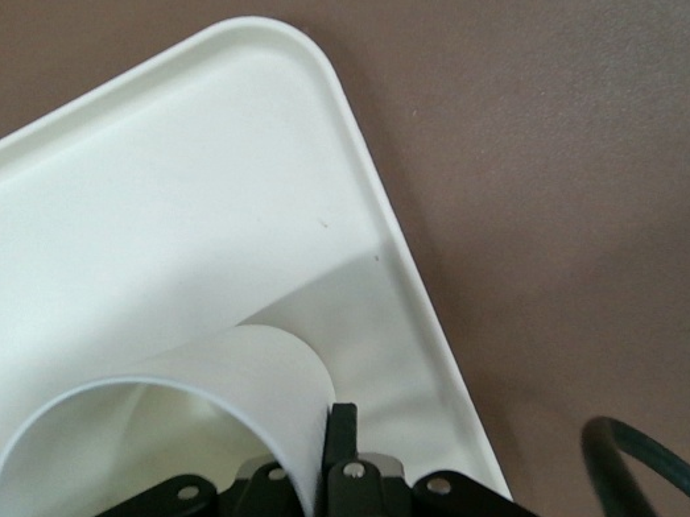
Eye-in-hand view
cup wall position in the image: x=199, y=389
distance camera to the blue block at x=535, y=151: not in the image
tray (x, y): x=174, y=190
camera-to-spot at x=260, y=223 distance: 0.187m
